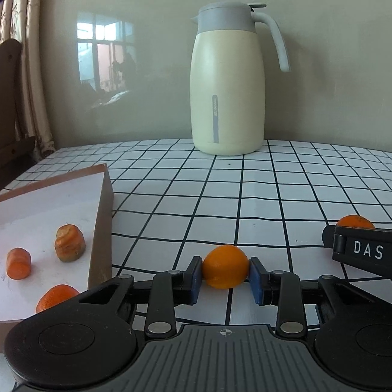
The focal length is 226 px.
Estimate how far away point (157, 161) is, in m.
0.362
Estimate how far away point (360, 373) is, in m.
0.037
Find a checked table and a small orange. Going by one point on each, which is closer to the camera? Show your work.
Checked table: at (287, 187), depth ≈ 28.3 cm
Small orange: at (225, 266), depth ≈ 13.3 cm
Comparison: 13.3 < 28.3
Closer: small orange
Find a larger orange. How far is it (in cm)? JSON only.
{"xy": [355, 221], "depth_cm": 16.6}
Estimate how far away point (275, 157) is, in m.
0.364
